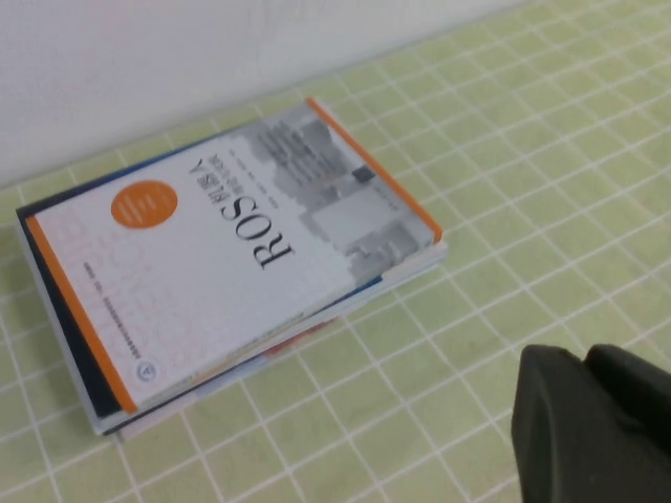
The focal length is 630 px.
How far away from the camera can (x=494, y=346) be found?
1.589ft

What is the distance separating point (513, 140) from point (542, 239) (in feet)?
0.40

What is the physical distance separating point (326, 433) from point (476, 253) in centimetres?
20.0

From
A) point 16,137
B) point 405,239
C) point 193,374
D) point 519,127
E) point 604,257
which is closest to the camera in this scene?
point 193,374

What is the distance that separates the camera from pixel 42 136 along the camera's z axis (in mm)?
583

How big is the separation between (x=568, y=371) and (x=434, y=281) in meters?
0.42

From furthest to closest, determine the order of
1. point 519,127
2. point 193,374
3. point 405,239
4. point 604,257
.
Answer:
1. point 519,127
2. point 604,257
3. point 405,239
4. point 193,374

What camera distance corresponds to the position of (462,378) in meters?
0.47

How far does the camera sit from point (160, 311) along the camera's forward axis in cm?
44.3

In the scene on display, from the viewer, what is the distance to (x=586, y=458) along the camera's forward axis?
78 millimetres

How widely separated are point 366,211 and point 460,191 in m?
0.13

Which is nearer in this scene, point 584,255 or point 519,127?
point 584,255

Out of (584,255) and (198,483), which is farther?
(584,255)

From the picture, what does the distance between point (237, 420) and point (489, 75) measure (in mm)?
445

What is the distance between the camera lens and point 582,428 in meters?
0.09

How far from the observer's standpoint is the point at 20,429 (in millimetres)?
458

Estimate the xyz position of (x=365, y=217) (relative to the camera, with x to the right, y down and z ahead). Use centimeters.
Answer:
(2.8, -3.3, 48.7)

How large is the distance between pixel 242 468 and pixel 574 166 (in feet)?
1.31

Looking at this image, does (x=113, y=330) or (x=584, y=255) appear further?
(x=584, y=255)

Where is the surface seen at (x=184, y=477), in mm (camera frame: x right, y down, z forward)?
(-99, 148, 435)

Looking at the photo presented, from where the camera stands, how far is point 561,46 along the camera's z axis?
0.70 m

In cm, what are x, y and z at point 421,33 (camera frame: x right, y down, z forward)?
(10.4, -25.5, 71.8)

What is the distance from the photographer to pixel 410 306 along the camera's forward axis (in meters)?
0.51
